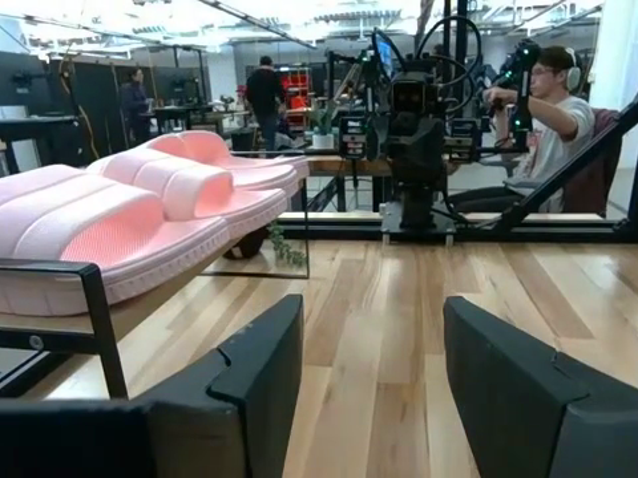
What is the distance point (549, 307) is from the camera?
0.50 m

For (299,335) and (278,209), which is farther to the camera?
(278,209)

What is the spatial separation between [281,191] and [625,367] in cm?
35.5

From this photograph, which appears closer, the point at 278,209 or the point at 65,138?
the point at 278,209

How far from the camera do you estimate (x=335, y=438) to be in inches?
12.94

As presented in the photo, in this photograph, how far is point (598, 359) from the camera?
1.311ft

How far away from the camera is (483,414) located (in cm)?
8.0

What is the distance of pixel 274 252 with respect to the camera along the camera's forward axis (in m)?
0.74

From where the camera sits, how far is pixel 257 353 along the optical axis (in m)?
0.07

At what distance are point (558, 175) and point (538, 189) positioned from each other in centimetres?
3.6

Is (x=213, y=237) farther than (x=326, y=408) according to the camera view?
No

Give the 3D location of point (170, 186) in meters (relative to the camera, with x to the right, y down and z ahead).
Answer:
(-0.103, -0.037, 0.307)

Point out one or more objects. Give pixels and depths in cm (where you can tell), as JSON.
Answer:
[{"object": "slides", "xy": [112, 211], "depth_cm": 25.1}, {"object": "seated person", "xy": [556, 98]}]

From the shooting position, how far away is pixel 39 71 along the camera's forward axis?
373.7cm

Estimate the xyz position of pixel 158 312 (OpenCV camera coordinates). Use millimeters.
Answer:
(-201, 93, 551)

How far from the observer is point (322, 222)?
0.84 meters

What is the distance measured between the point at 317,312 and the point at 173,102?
16.522 ft
